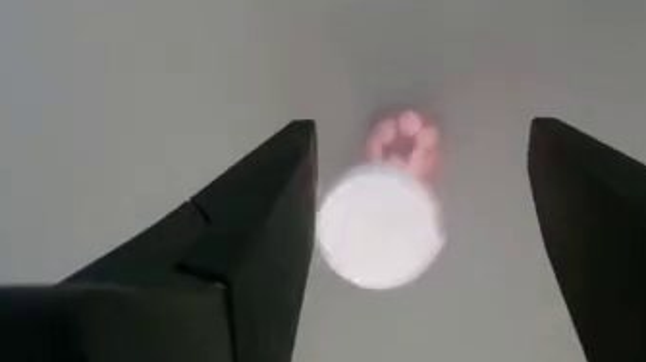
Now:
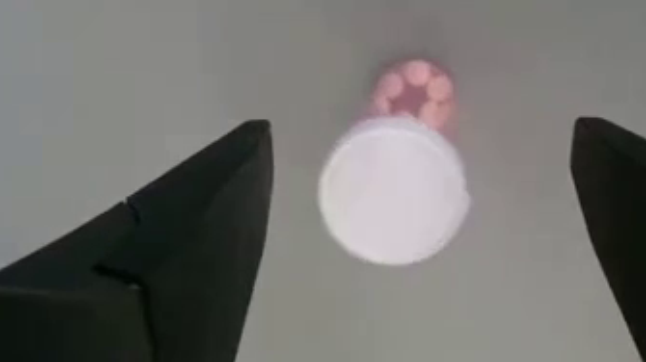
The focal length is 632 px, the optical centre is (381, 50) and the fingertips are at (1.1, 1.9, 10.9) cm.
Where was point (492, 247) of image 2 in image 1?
[464, 281]
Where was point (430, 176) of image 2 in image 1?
[413, 216]
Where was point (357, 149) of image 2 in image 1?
[350, 191]
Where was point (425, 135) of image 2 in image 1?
[411, 181]
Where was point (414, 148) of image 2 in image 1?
[401, 192]
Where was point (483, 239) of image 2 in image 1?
[456, 273]
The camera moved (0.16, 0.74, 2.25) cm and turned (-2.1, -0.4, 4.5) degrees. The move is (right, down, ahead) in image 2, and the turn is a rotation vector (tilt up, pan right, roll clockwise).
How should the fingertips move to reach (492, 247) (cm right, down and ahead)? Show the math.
Same point in image 1: (464, 281)
Lens distortion: small
Corrected for the turn = (464, 281) rotated by (2.1, 0.4, -4.5) degrees = (484, 248)
Disparity in x = 484 - 492 = -8 px, too small to triangulate
Estimated depth ≈ 17.3 cm
Right of the camera = (x - centre x) * depth / focal length = (492 - 381) * 17.3 / 632 = 3.0 cm
Down from the camera = (y - centre y) * depth / focal length = (247 - 50) * 17.3 / 632 = 5.4 cm
Offset = (right, down, depth) - fingertips = (3.0, 5.4, 17.3) - (1.1, 1.9, 10.9) = (1.9, 3.5, 6.4) cm
Is that point where the fingertips would close? no
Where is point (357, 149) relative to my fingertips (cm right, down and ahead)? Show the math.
Same point in image 1: (350, 191)
Lens distortion: small
Corrected for the turn = (350, 191) rotated by (2.1, 0.4, -4.5) degrees = (365, 169)
Disparity in y = 169 - 149 = 20 px
Pixels from centre = 169 - 50 = 119 px
Depth = (focal length * move down - pixels from centre * move ahead) / disparity = (632 * 0.74 - 119 * 2.25) / 20 = (467.68 - 267.75) / 20 = 199.93 / 20 = 10.0 cm
Right of the camera = (x - centre x) * depth / focal length = (357 - 381) * 10.0 / 632 = -0.4 cm
Down from the camera = (y - centre y) * depth / focal length = (149 - 50) * 10.0 / 632 = 1.6 cm
Offset = (right, down, depth) - fingertips = (-0.4, 1.6, 10.0) - (1.1, 1.9, 10.9) = (-1.5, -0.3, -0.9) cm
Is that point where the fingertips would close? yes
